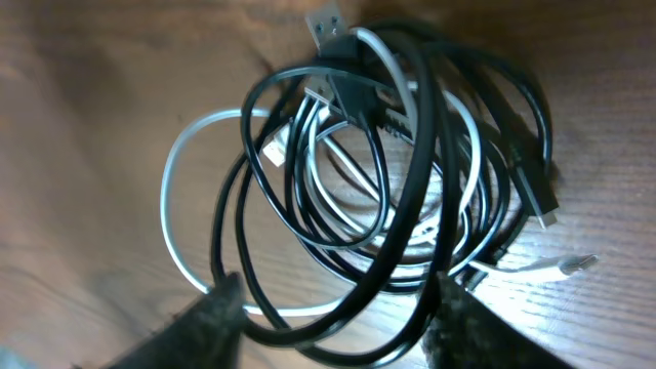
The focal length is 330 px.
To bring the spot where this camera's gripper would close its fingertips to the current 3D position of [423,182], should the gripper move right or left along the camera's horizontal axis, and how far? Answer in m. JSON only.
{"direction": "right", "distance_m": 0.023}

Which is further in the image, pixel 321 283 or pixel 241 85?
pixel 321 283

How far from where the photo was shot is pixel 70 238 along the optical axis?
34.0 cm

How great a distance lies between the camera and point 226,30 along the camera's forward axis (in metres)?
0.176

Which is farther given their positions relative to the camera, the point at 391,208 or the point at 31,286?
the point at 31,286

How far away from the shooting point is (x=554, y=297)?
0.482 ft

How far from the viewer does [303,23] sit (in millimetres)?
156

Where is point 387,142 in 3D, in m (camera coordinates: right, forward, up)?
(0.030, 0.158, 0.019)

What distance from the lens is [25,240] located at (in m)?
0.395

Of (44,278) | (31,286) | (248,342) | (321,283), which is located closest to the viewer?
(321,283)

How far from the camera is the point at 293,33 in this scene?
6.31 inches

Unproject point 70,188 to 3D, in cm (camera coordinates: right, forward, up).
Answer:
(-23.7, 30.6, -0.5)

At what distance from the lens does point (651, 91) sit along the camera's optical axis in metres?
0.111

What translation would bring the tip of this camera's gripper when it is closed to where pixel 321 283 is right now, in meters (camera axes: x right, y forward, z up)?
(-0.002, 0.111, -0.027)

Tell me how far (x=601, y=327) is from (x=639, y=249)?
0.040 m

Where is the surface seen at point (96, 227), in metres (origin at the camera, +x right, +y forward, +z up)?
(-0.213, 0.307, -0.041)

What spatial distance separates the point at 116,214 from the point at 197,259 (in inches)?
3.68

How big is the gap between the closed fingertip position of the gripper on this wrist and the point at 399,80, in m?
0.078

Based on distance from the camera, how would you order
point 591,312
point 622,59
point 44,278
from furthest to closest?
point 44,278 → point 591,312 → point 622,59

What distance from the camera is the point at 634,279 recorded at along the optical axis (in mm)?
131

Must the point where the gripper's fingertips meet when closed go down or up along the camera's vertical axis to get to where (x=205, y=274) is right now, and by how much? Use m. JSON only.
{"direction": "down", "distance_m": 0.036}

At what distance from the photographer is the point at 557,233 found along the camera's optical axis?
0.138m

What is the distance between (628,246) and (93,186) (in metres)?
0.357

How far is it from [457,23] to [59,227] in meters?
0.406

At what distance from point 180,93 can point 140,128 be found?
0.170 feet

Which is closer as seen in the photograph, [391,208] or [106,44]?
[391,208]

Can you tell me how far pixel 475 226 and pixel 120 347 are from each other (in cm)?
41.3
